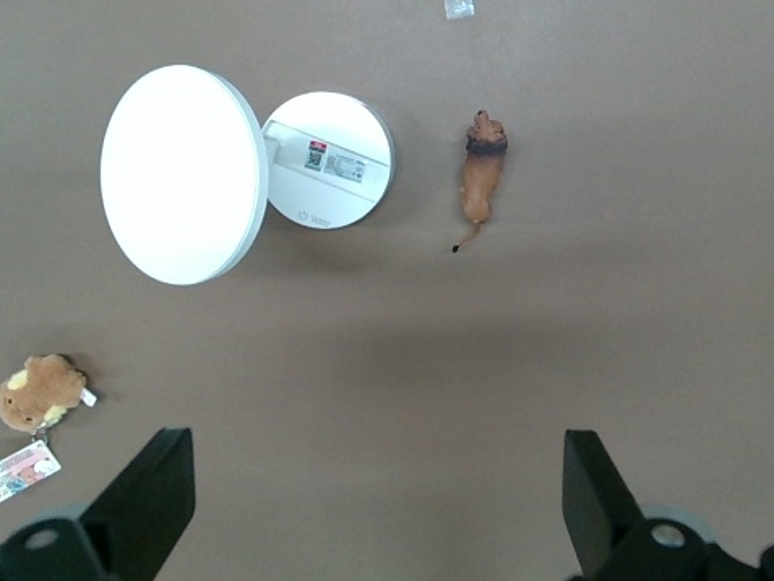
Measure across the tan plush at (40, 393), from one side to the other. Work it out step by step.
Real size ≈ 5.6 cm
Opposite edges: (21, 372), (61, 417)
Apparent size = √((61 − 21)² + (417 − 372)²) = 60 px
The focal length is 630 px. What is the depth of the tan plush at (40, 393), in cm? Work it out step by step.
Depth = focal length × real size / apparent size = 630 × 5.6 / 60 = 58.8 cm
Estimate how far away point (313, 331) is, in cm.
59.5
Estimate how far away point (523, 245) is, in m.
0.57
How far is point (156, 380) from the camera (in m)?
0.61
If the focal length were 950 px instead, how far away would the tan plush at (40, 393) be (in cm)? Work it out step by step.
Depth = focal length × real size / apparent size = 950 × 5.6 / 60 = 88.7 cm
